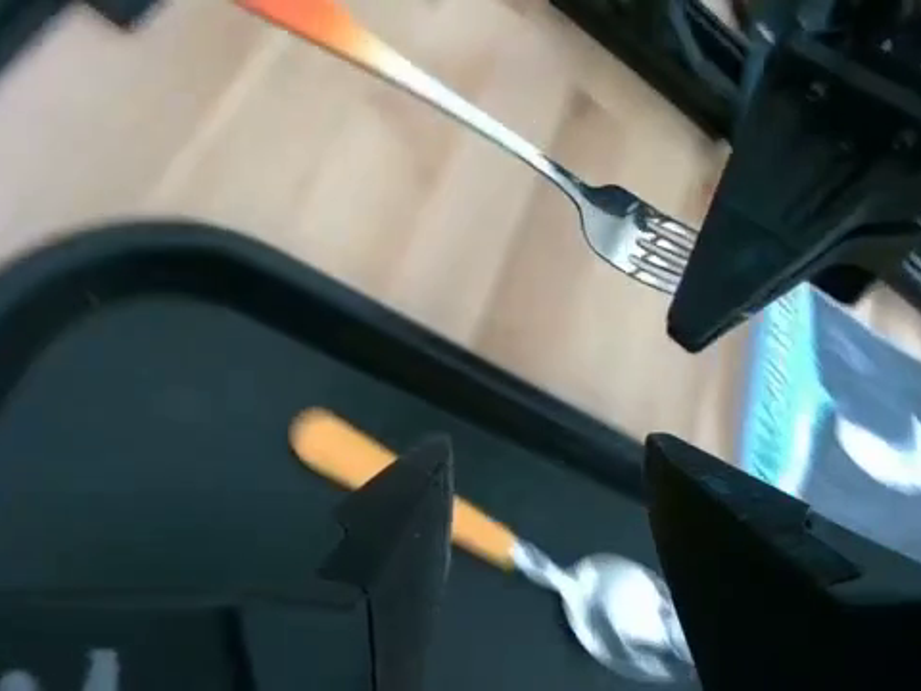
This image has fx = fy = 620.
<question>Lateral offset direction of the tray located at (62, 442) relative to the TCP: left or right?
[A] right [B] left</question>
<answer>[B]</answer>
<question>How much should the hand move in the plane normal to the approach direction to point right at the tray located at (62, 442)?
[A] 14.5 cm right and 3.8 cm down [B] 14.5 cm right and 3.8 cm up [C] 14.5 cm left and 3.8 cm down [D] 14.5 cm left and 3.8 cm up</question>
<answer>[C]</answer>
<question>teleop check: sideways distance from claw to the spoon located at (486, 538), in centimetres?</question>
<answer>1.5 cm left</answer>
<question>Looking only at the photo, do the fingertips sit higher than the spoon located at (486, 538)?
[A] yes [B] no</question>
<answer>[A]</answer>
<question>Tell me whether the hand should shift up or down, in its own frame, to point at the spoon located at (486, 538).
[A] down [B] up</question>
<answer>[A]</answer>
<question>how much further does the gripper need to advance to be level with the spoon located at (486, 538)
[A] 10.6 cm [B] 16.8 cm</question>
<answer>[A]</answer>
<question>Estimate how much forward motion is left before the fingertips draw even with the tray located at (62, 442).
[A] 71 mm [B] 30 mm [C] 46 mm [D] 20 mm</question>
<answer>[A]</answer>
